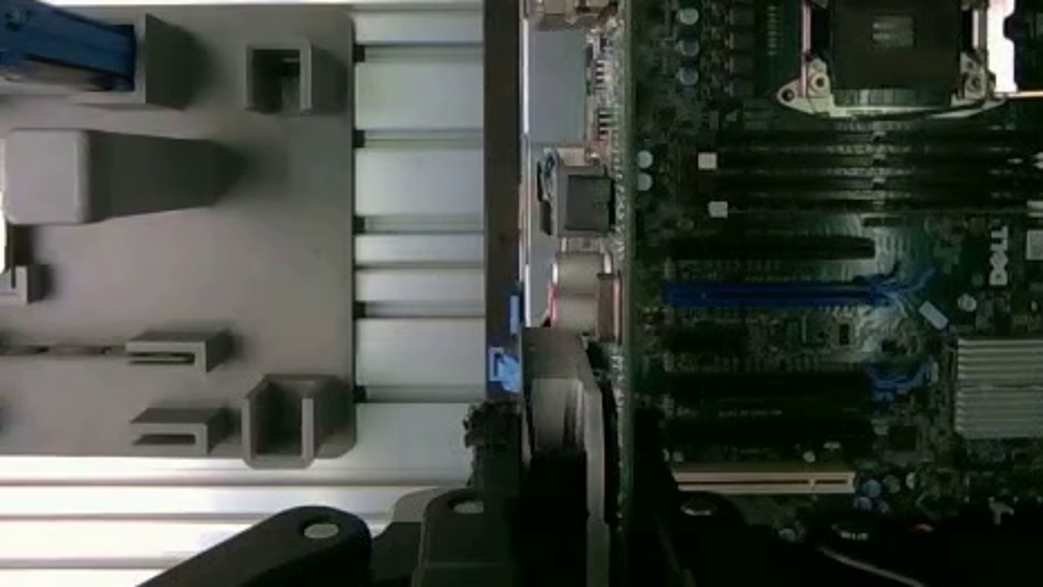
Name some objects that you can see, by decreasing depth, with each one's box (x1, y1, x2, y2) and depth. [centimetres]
1. black RAM slot: [743, 195, 1030, 217], 38.9 cm
2. black RAM slot: [696, 179, 1032, 208], 38.9 cm
3. black RAM slot: [712, 128, 1041, 152], 38.8 cm
4. black RAM slot: [718, 148, 1032, 173], 38.7 cm
5. black RAM slot: [701, 168, 1039, 193], 38.7 cm

